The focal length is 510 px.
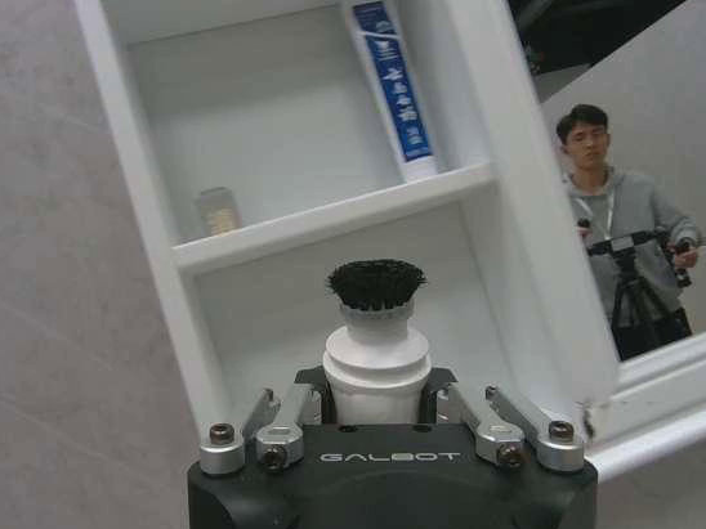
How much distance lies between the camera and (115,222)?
0.424m

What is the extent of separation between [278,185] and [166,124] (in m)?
0.108

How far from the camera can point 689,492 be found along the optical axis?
51.1 cm

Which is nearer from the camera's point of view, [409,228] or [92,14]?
[92,14]

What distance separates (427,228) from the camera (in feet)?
1.494

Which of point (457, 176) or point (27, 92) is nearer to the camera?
point (457, 176)

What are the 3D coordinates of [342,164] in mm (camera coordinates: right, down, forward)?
(-10, -90, 452)

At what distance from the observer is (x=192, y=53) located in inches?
17.17

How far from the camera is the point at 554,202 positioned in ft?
1.233

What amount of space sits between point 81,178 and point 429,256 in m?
0.307

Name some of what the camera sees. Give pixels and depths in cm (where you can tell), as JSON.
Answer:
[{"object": "cabinet", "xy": [307, 219], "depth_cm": 35.4}, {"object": "white black-capped bottle", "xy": [378, 336]}]

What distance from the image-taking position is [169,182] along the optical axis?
42.1cm

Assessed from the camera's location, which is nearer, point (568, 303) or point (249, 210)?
point (568, 303)

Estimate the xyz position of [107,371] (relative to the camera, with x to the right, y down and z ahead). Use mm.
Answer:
(-204, 89, 417)

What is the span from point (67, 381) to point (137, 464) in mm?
89

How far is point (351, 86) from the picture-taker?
1.507 feet

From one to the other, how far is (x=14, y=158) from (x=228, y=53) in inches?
7.88

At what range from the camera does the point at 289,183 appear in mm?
443
